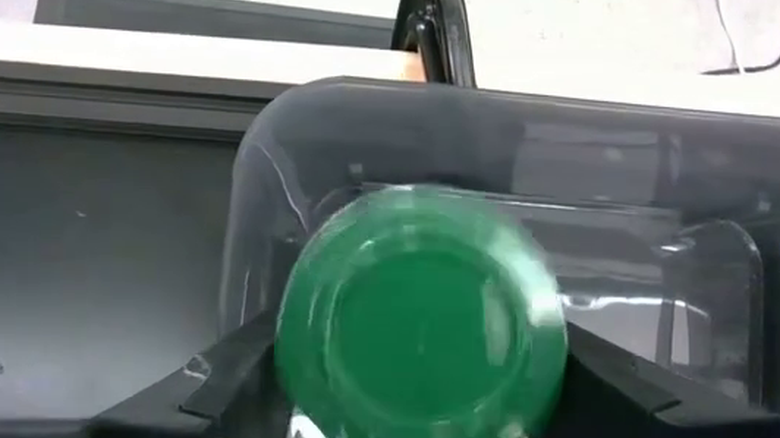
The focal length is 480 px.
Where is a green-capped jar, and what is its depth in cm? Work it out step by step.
Location: (412, 331)
Edge pixels: (274, 351), (561, 308)
Apparent span = √((561 − 274)² + (351 − 308)²) = 290 px
Physical span ≈ 4.6 cm
Distance from the camera = focal length × physical span ÷ apparent span = 480 × 4.6 ÷ 290 = 7.6 cm
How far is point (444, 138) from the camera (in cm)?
10.9
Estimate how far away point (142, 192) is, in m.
0.19
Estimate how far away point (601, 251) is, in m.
0.18
